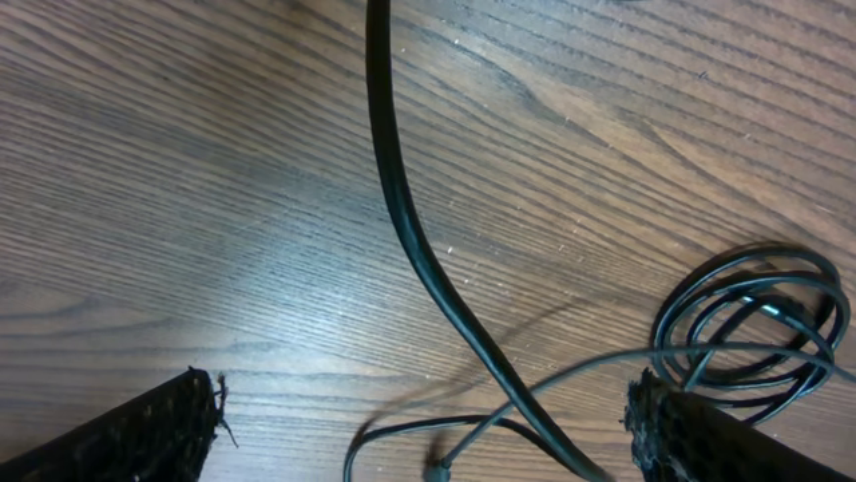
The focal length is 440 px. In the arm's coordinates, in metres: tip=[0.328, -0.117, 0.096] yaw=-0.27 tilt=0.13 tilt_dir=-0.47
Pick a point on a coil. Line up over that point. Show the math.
Coil: at (773, 307)
Where the gripper would land: (397, 207)
Offset right in the image ~ 0.201 m
Offset up in the image ~ -0.062 m
Image right, in the arm's axes = (cos(yaw), sin(yaw)) = (cos(-0.27), sin(-0.27)) = (0.964, -0.267)
Image up, in the arm's axes = (-sin(yaw), cos(yaw)) = (0.267, 0.964)
Move = offset right * image right + offset up * image up = 0.201 * (0.964, -0.267) + (-0.062) * (0.267, 0.964) = (0.177, -0.113) m
Target = tip + move = (0.328, -0.117) + (0.177, -0.113) = (0.505, -0.230) m
Length of the move = sqrt(0.177**2 + (-0.113)**2) = 0.210 m
Lined up before the move (within 0.02 m)? 0.210 >= 0.02, so no
